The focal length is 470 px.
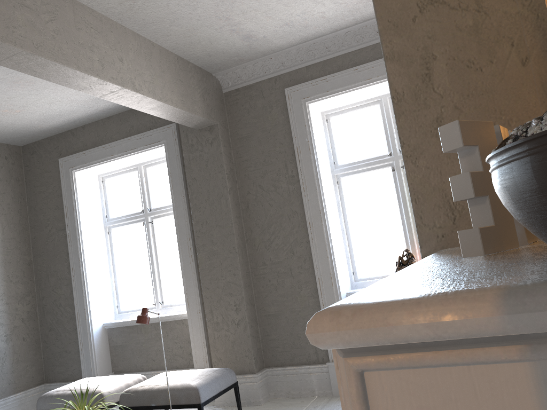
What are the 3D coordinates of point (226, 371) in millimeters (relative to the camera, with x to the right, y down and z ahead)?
(-591, 1458, 4133)

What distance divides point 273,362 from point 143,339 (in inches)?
70.1

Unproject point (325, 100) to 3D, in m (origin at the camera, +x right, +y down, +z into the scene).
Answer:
(0.31, -1.01, 4.59)

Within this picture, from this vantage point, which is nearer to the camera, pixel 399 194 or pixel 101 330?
pixel 399 194

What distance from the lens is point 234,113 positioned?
16.2ft

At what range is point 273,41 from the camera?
14.3 feet

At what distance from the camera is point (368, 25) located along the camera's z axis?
4.31m

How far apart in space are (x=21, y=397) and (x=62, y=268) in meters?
1.51

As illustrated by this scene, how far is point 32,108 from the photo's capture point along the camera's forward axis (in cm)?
499

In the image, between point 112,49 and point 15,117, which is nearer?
point 112,49

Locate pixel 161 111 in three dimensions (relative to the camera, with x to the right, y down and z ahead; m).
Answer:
(-1.17, -0.83, 4.19)

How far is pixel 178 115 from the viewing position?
436cm

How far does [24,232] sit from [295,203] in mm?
3662

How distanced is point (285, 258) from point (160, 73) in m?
2.04

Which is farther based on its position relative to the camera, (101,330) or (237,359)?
(101,330)

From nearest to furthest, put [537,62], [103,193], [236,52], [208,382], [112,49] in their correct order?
[537,62] < [112,49] < [208,382] < [236,52] < [103,193]

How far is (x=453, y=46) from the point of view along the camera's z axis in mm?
863

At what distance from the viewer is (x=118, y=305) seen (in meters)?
5.92

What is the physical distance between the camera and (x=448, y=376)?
0.23 meters

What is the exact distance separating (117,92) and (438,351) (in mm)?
3776

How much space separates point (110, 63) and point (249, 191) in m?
1.87

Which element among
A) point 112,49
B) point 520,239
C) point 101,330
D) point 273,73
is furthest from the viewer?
point 101,330

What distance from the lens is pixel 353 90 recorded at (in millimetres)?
4447
